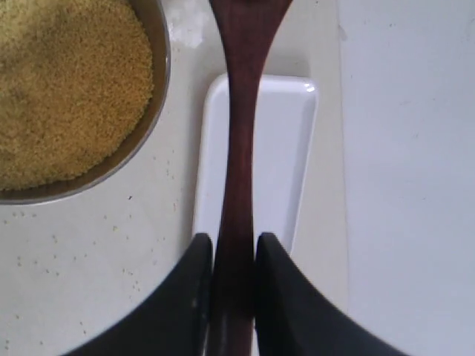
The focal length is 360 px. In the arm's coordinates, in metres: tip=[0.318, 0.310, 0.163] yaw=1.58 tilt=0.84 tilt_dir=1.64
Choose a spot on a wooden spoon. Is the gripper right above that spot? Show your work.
Wooden spoon: at (248, 22)
Spot straight below the gripper: (63, 172)
Gap right in the image ≈ 0.008 m
Gap up in the image ≈ 0.073 m
Image right, in the arm's axes = (cos(yaw), sin(yaw)) = (cos(1.58), sin(1.58)) = (-0.009, 1.000)
Image up, in the arm's axes = (-sin(yaw), cos(yaw)) = (-1.000, -0.009)
Move = gap right * image right + gap up * image up = 0.008 * (-0.009, 1.000) + 0.073 * (-1.000, -0.009) = (-0.073, 0.007) m
New position = tip + move = (0.318, 0.310) + (-0.073, 0.007) = (0.245, 0.317) m
Distance to move = sqrt((-0.073)^2 + 0.007^2) = 0.073 m
Lined up (within 0.02 m)? 0.073 >= 0.02, so no
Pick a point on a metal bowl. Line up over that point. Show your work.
Metal bowl: at (149, 10)
Spot straight below the gripper: (63, 172)
Gap right in the image ≈ 0.054 m
Gap up in the image ≈ 0.083 m
Image right, in the arm's axes = (cos(yaw), sin(yaw)) = (cos(1.58), sin(1.58)) = (-0.009, 1.000)
Image up, in the arm's axes = (-sin(yaw), cos(yaw)) = (-1.000, -0.009)
Move = gap right * image right + gap up * image up = 0.054 * (-0.009, 1.000) + 0.083 * (-1.000, -0.009) = (-0.083, 0.053) m
New position = tip + move = (0.318, 0.310) + (-0.083, 0.053) = (0.235, 0.363) m
Distance to move = sqrt((-0.083)^2 + 0.053^2) = 0.098 m
Lined up to begin with (within 0.02 m)? 0.098 >= 0.02, so no
